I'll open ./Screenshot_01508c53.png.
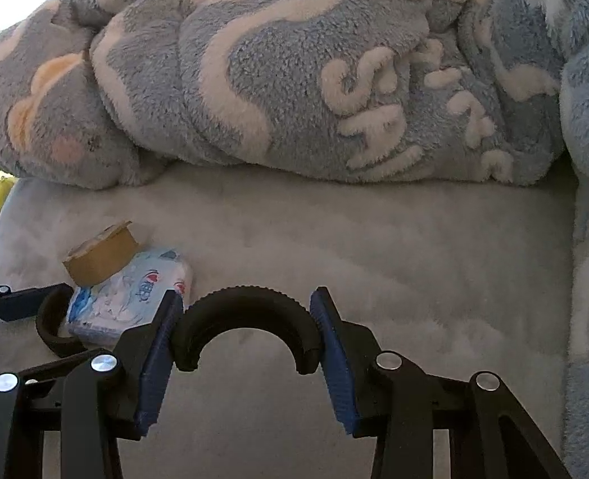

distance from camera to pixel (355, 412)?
6.9 cm.

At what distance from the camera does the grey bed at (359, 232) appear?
20.2 cm.

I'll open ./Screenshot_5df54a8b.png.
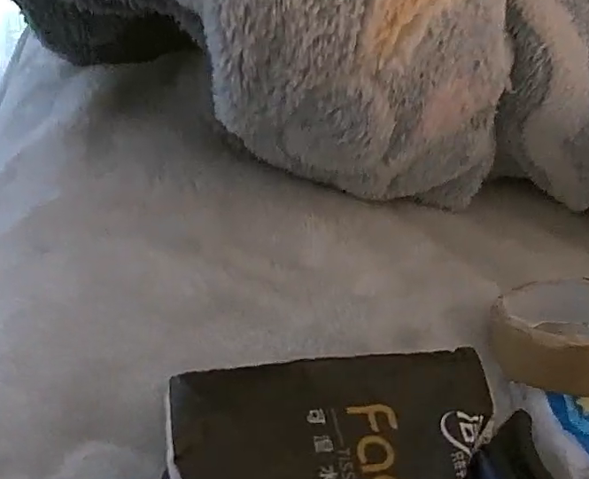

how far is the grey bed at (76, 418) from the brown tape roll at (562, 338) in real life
13.8 cm.

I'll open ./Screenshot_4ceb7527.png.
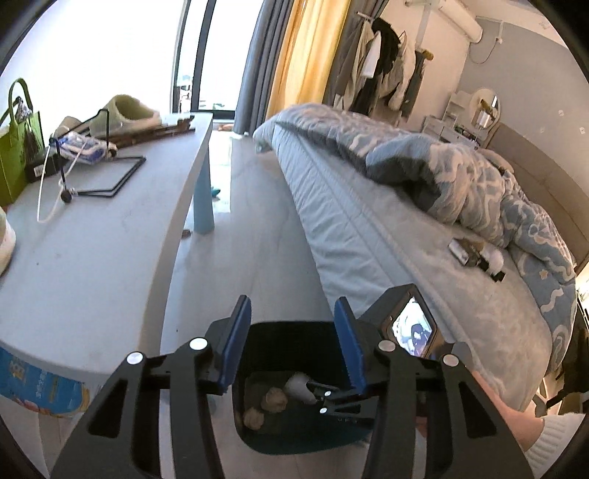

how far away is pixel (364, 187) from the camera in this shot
46.5 cm.

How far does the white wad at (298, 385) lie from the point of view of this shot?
49.7 cm.

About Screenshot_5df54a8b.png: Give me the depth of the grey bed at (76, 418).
13.0 cm.

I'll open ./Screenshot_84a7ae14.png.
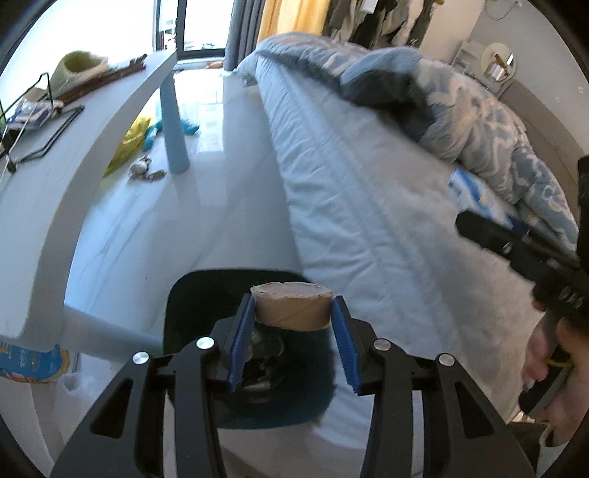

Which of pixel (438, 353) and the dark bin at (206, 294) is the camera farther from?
The dark bin at (206, 294).

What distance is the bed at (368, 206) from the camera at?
25.6 cm.

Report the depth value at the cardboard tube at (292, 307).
11.5 cm.

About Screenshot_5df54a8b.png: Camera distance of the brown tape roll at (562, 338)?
14.2 cm.

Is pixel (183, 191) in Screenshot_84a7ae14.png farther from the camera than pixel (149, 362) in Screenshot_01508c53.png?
Yes.

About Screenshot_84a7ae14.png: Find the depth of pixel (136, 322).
46.8 cm.

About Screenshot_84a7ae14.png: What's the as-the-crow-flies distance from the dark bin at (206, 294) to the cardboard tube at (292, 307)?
25.1 cm.

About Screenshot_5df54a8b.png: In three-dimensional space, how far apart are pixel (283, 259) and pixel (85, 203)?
7.3 cm.

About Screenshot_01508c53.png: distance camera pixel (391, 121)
18.4 cm.

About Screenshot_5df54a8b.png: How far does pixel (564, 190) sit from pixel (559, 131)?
3.9 cm.

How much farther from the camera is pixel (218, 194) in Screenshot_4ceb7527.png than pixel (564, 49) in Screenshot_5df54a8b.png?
88.6 cm.

